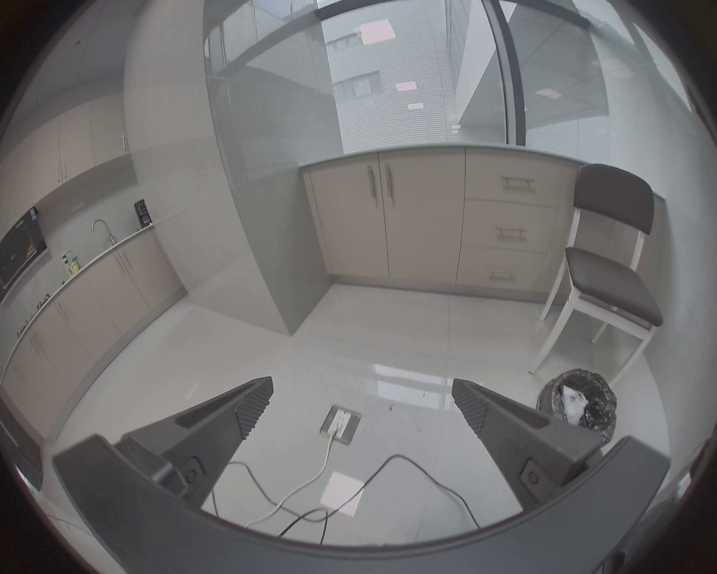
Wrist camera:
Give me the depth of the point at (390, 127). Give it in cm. Around 104.1 cm
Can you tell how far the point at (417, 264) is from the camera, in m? Around 1.001 m
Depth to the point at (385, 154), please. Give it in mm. Around 738 mm
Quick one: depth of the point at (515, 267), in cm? Around 79.8 cm
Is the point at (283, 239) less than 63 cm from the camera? Nope
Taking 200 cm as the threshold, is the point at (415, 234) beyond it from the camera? Nope
